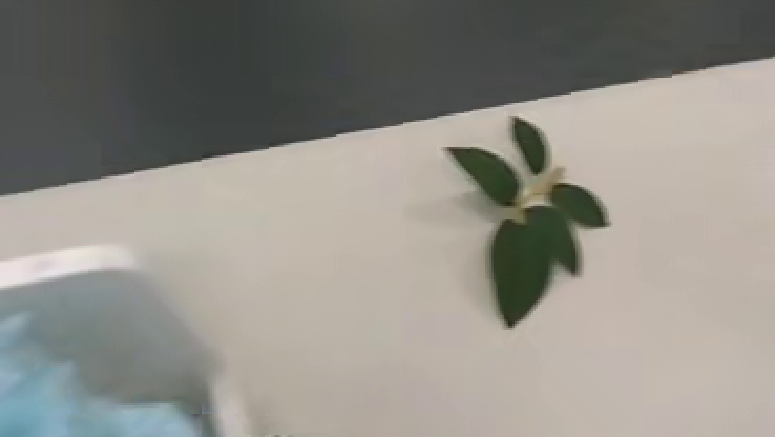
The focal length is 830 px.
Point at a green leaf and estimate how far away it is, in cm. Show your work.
Position in the image: (494, 177)
Endpoints: (465, 147), (516, 198)
Span in the image = √((516 - 465)² + (198 - 147)²) = 72 px
Actual span ≈ 4.7 cm
Distance = focal length · actual span / span in the image = 830 · 4.7 / 72 = 54.2 cm
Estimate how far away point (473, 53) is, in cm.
202.2
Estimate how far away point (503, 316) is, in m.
0.493
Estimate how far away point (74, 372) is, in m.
0.352
